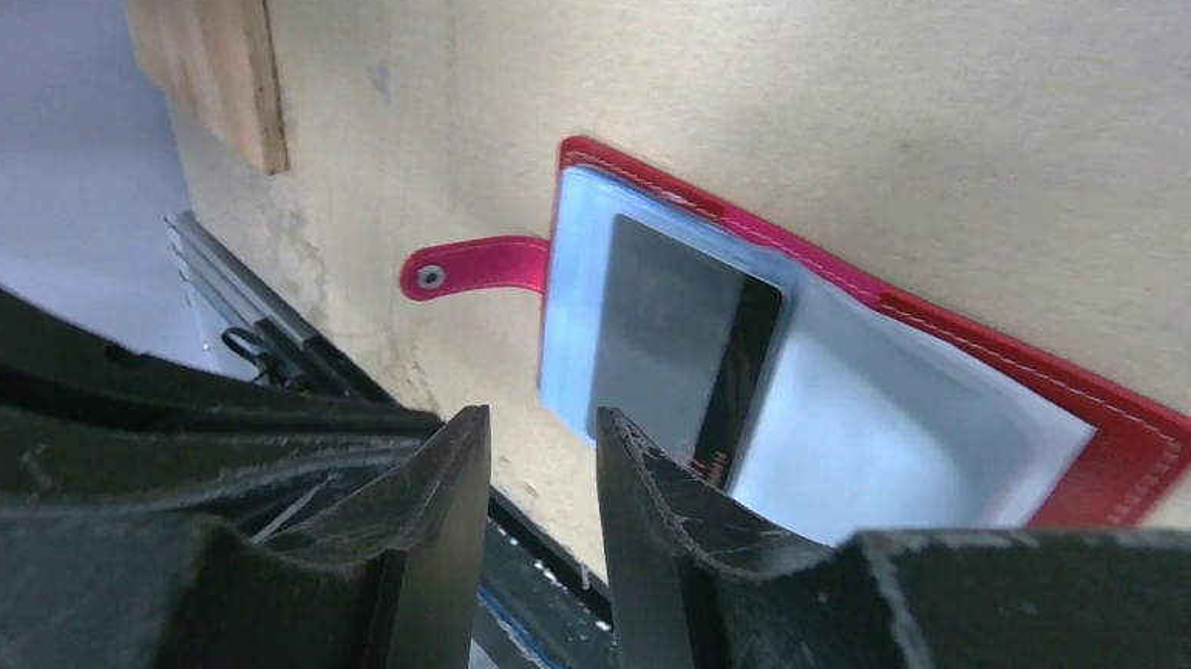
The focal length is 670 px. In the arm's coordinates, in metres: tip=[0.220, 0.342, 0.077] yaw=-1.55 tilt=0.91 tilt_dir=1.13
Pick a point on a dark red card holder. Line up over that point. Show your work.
Dark red card holder: pixel (1129, 464)
Where the gripper would land: (701, 342)
Gap right in the picture ≈ 0.090 m
Gap up in the picture ≈ 0.009 m (as if seen from straight overhead; perspective puts the point's pixel below the landing spot)
Picture right, in the arm's axes = (cos(yaw), sin(yaw)) = (cos(-1.55), sin(-1.55)) = (0.021, -1.000)
Picture up, in the arm's axes = (-sin(yaw), cos(yaw)) = (1.000, 0.021)
Move = gap right · picture right + gap up · picture up = 0.090 · (0.021, -1.000) + 0.009 · (1.000, 0.021) = (0.011, -0.090) m
New position = tip + move = (0.220, 0.342) + (0.011, -0.090) = (0.231, 0.252) m
Distance to move = √(0.011² + (-0.090)²) = 0.091 m
Lined up before the move (within 0.02 m)? 0.091 ≥ 0.02, so no
